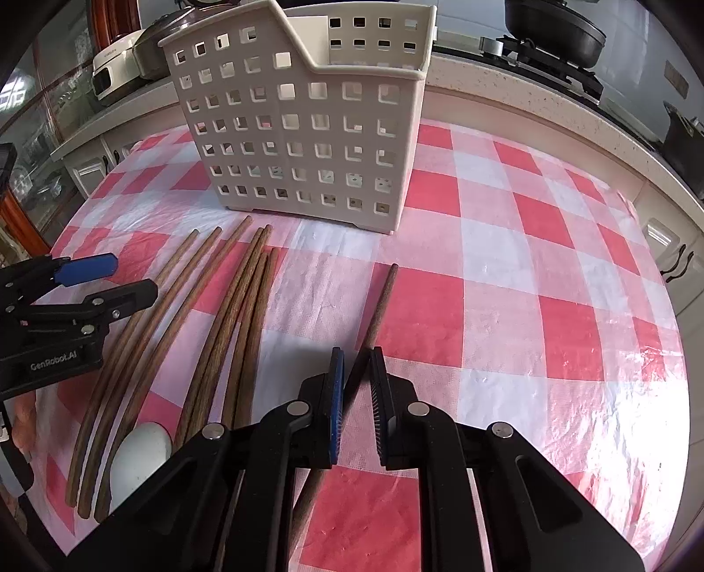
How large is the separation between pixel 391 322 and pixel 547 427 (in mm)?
109

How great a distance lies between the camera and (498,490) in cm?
4.5

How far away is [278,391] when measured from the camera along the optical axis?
0.123 metres

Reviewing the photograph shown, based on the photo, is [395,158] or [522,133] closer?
[395,158]

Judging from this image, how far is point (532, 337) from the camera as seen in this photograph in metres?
0.135

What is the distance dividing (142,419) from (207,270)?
104 mm

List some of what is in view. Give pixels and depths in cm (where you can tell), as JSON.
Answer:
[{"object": "white spoon bowl", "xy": [141, 453]}, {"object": "rice cooker", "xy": [118, 61]}, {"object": "white perforated basket", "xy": [304, 131], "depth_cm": 12.4}, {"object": "stove", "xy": [563, 67]}]

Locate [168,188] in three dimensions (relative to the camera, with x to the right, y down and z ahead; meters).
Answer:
(-0.198, -0.109, 0.226)

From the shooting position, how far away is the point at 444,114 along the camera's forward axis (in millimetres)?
279

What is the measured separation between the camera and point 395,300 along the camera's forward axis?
0.492 feet

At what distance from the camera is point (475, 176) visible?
0.221 m

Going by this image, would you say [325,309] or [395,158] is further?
[325,309]

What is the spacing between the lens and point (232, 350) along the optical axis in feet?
0.435

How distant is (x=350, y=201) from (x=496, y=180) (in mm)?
160

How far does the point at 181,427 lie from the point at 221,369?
0.134 ft

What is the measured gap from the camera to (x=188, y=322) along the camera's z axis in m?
0.143

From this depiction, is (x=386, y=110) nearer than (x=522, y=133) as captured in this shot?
Yes

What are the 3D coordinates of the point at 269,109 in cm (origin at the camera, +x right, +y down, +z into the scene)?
(-4.4, -9.6, 11.5)
